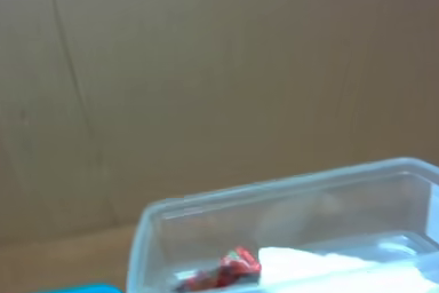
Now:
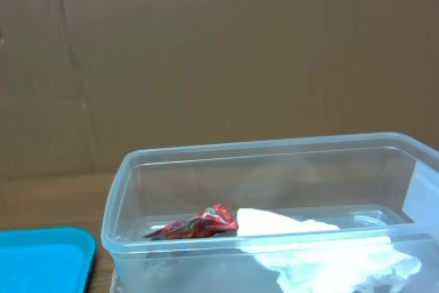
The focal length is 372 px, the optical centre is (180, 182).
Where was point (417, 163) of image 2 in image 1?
[433, 186]
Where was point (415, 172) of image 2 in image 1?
[433, 195]
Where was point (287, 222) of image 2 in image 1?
[310, 259]
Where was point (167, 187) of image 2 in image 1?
[188, 235]
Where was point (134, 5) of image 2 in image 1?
[140, 66]
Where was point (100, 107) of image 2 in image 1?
[117, 162]
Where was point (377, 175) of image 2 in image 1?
[396, 201]
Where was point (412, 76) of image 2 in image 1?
[417, 97]
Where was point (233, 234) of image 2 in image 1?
[258, 277]
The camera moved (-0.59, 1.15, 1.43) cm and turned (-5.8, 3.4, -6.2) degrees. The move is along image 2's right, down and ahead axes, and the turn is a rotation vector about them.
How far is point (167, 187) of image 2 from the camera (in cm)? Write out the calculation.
Same point in image 1: (188, 235)
Lens distortion: small
Without the rotation = (188, 235) rotated by (5.8, -3.4, 6.2) degrees = (162, 196)
Parallax in y = 196 − 187 = 9 px, too small to triangulate
Estimated depth ≈ 44.8 cm
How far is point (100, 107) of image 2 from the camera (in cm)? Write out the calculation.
Same point in image 1: (117, 162)
Lens distortion: small
Without the rotation = (117, 162) rotated by (5.8, -3.4, 6.2) degrees = (98, 115)
Parallax in y = 115 − 107 = 8 px, too small to triangulate
Estimated depth ≈ 59.8 cm
